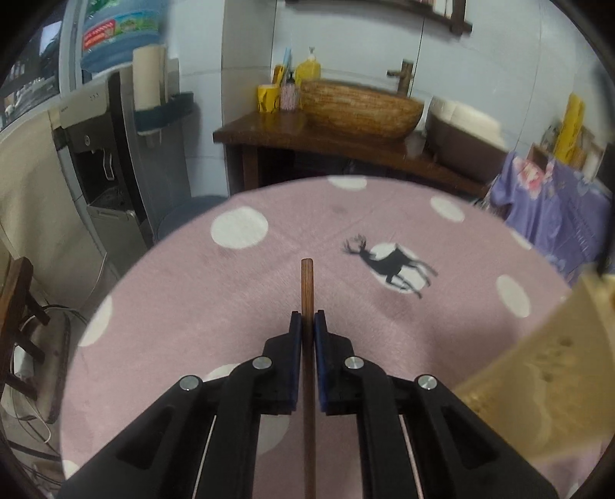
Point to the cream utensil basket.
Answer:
(538,365)

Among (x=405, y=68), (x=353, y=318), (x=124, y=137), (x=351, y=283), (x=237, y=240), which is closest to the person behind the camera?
(x=353, y=318)

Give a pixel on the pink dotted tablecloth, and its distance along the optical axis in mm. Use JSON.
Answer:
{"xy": [269, 288], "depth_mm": 213}

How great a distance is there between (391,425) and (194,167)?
0.88 metres

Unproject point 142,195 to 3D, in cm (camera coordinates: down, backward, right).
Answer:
(-18.3, -54.8, -48.7)

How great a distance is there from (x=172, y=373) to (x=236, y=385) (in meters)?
0.13

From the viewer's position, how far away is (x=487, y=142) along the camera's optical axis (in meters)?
0.39

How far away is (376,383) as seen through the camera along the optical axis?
66 millimetres

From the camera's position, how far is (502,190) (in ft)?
1.59

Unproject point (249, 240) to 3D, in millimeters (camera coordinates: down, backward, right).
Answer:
(-19, -254, -65)

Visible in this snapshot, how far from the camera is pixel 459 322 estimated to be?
0.655ft

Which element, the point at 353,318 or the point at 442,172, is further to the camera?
the point at 442,172

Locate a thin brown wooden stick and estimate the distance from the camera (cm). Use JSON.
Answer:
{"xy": [308, 292], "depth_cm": 13.9}

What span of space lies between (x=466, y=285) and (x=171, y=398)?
0.29m

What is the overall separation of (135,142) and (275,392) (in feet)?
2.23

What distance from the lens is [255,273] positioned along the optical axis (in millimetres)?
224

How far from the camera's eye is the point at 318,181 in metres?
0.36

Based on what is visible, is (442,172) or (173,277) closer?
(173,277)

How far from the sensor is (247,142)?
0.57m

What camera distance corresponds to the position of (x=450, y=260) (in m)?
0.26
